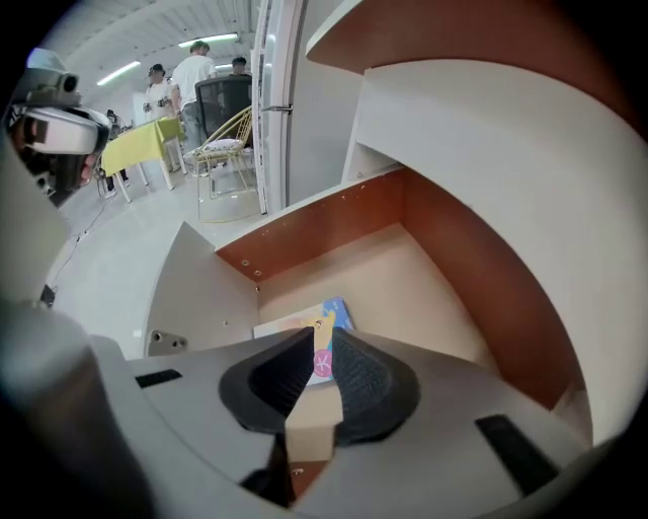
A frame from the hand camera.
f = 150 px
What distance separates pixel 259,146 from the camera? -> About 31.4 inches
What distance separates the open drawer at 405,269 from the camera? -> About 7.9 inches
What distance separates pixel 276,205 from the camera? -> About 21.6 inches
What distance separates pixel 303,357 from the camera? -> About 3.6 inches
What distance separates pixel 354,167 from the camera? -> About 6.6 inches
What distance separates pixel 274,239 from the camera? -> About 8.0 inches
